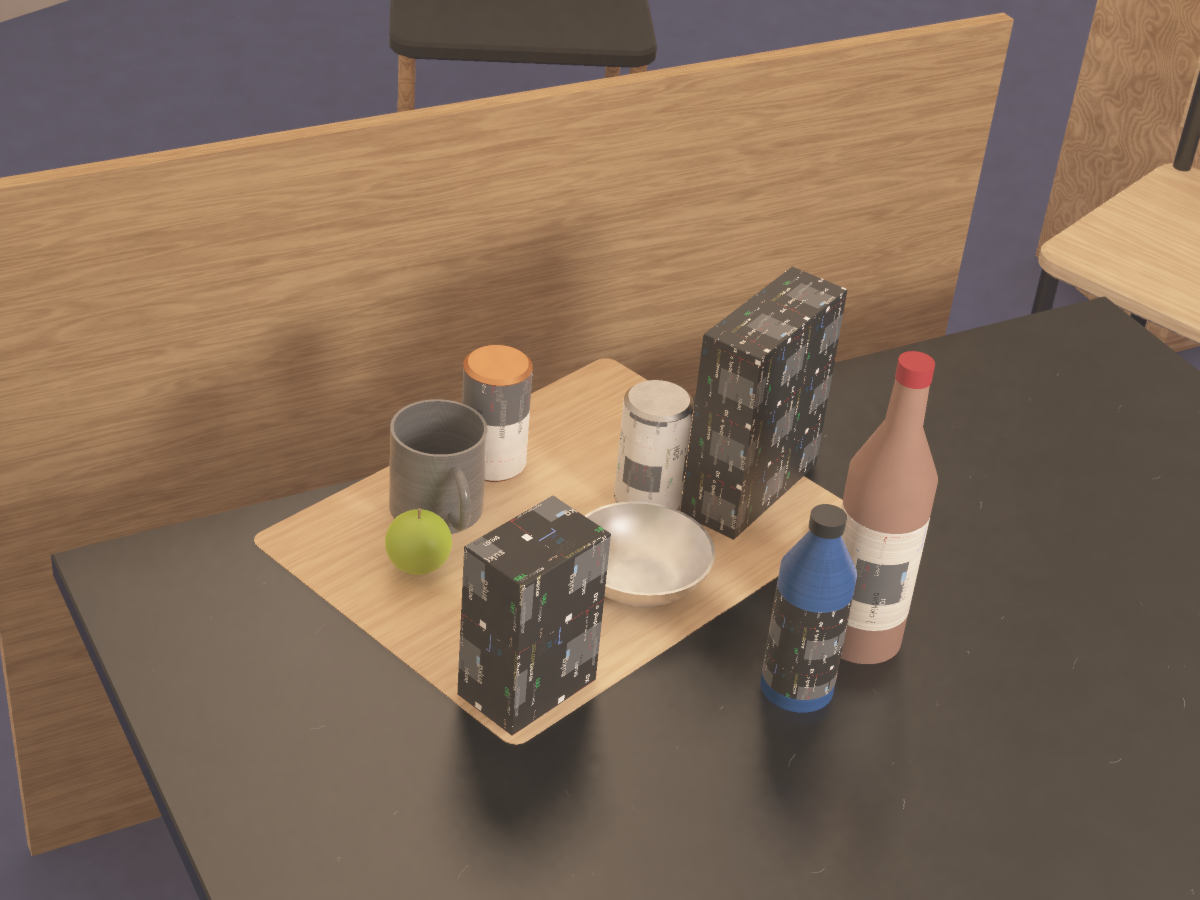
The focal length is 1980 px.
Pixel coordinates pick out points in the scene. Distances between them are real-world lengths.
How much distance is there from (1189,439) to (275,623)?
982mm

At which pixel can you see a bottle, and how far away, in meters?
(889, 516), 1.668 meters

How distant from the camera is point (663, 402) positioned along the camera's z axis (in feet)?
6.085

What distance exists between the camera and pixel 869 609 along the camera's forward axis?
1731mm

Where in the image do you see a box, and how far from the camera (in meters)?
(531, 613), 1.591 meters

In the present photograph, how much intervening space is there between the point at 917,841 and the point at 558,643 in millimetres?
333

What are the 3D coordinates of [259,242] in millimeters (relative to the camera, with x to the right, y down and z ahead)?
(-350, -213, 2040)

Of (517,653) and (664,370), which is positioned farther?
(664,370)

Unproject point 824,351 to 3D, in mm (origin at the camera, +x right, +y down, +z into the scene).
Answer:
(214, -94, 1890)

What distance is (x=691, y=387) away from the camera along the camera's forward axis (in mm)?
2462

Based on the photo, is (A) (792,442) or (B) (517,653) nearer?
(B) (517,653)

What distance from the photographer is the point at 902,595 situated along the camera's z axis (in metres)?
1.730

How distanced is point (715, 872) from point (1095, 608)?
51.0 centimetres

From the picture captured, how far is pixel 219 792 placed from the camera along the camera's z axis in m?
1.588

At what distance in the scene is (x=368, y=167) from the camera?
80.74 inches

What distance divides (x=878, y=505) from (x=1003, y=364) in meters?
0.570

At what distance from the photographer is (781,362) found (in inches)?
71.29

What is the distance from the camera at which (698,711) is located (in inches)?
67.10

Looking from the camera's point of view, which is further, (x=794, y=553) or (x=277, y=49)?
(x=277, y=49)
